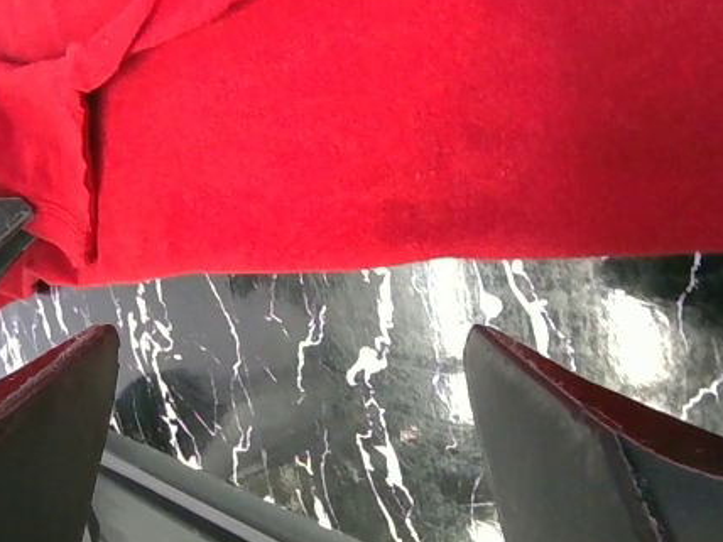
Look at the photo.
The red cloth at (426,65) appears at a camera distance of 17.9 cm.
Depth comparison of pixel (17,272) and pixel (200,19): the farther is pixel (17,272).
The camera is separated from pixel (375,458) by 24.3 cm.
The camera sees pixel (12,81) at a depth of 33.9 cm.
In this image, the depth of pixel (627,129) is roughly 14.9 cm.
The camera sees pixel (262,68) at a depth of 22.2 cm.
